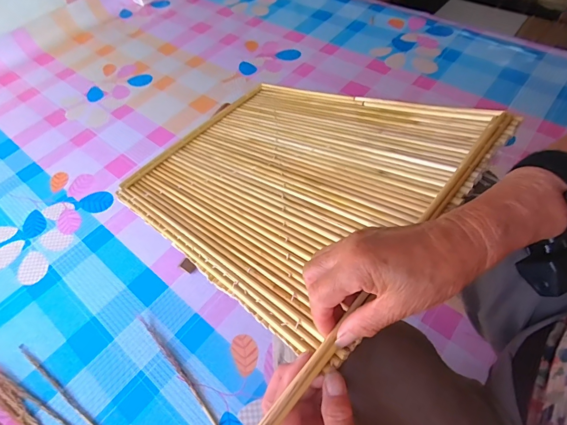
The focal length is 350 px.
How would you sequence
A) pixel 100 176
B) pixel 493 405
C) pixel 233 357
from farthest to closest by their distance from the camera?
1. pixel 100 176
2. pixel 233 357
3. pixel 493 405

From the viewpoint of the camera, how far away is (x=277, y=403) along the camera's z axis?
9.42 inches

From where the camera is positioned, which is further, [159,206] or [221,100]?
[221,100]

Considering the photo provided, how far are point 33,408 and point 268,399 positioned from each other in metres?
0.594

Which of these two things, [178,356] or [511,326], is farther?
[178,356]

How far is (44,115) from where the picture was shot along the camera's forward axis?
1.068 m

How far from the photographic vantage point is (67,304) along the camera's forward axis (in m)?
0.740

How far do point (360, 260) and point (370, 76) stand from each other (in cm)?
97.1

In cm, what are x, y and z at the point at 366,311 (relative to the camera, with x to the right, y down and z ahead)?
(5.8, 6.9, 24.2)

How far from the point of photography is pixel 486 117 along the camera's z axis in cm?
39.0

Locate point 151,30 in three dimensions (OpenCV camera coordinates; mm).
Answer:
(-508, -697, 1336)

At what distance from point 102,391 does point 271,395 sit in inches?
20.29

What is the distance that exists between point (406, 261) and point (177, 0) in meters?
1.576

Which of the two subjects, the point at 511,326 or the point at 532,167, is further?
the point at 511,326

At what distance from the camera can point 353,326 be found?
249mm

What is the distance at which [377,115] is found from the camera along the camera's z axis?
481 millimetres

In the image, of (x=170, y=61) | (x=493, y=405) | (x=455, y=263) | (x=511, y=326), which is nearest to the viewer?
(x=455, y=263)

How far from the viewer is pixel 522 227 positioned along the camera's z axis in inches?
9.13

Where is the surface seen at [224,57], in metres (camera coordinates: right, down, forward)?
(-0.205, -0.539, 1.214)

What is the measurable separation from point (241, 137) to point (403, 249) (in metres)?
0.402

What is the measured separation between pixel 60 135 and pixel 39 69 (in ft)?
1.182

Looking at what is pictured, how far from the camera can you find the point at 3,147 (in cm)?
101.1

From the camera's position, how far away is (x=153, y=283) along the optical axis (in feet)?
2.493
